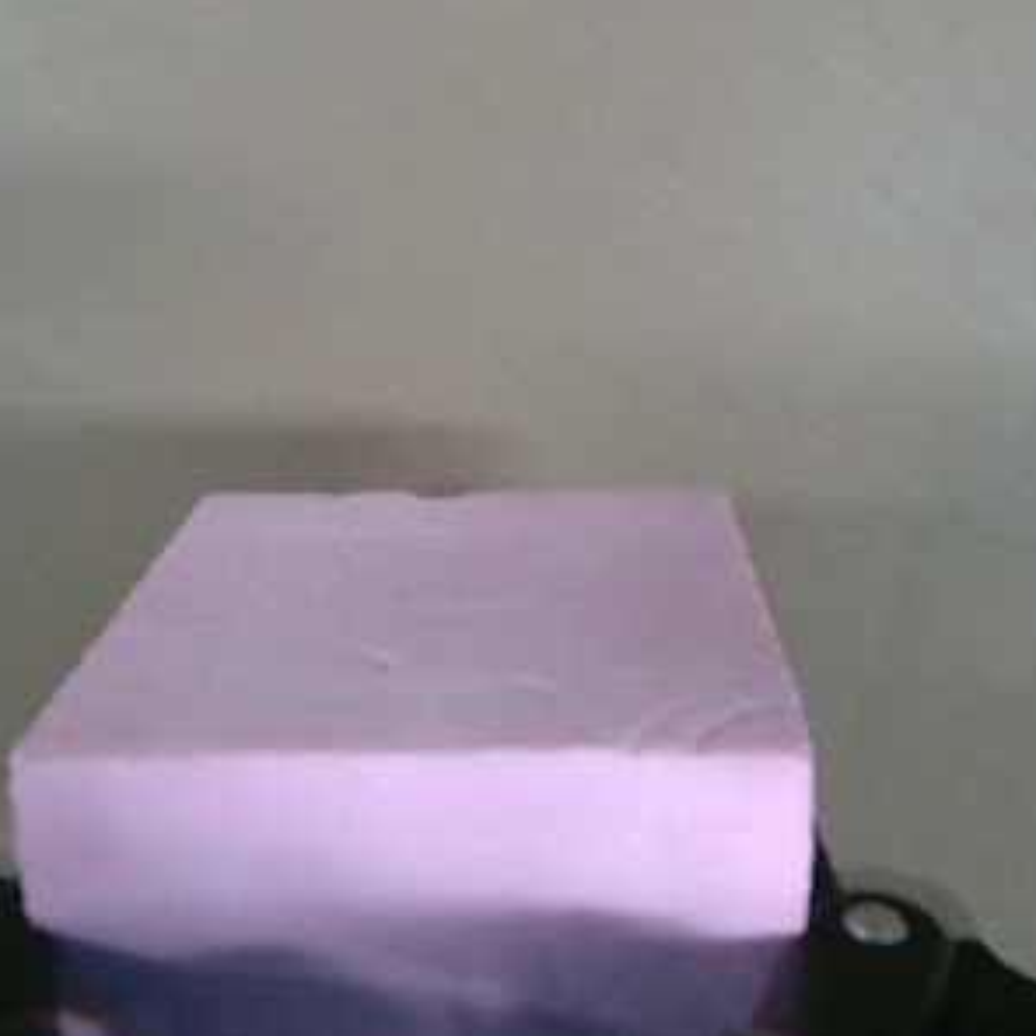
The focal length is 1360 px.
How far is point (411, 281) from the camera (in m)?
0.220
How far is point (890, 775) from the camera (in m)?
0.232
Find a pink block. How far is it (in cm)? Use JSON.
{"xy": [439, 747], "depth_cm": 10.5}
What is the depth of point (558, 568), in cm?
14.1
